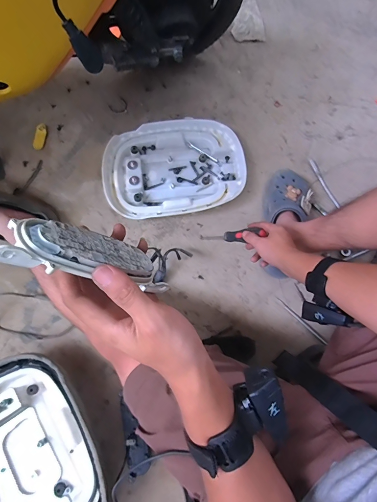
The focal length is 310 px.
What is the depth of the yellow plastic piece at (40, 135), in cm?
82.8
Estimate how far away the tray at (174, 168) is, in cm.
79.4
